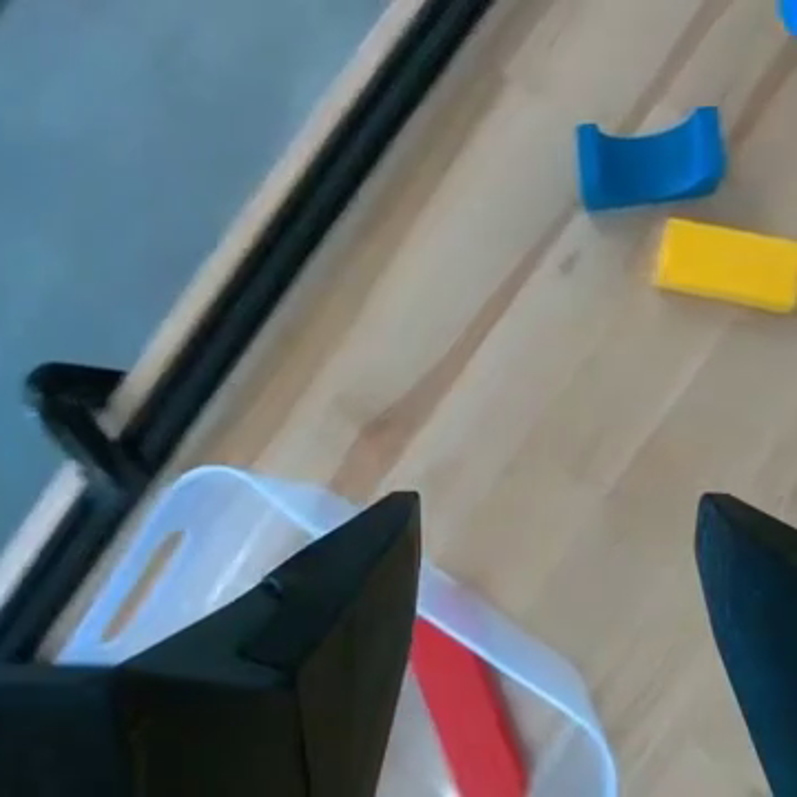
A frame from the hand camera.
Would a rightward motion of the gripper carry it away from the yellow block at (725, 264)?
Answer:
No.
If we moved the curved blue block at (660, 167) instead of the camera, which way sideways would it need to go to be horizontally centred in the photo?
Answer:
left
